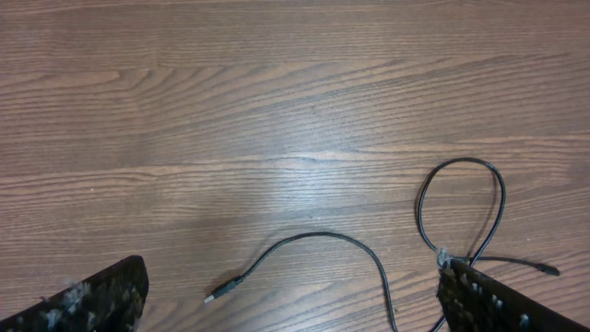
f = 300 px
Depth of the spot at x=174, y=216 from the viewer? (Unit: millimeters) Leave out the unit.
357
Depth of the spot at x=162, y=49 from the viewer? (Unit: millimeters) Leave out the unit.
380
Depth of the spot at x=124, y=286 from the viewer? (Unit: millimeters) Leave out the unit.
83
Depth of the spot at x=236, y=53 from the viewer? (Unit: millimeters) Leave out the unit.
390
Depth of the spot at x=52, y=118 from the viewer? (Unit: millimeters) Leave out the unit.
356
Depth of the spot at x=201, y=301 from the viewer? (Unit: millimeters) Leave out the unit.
349
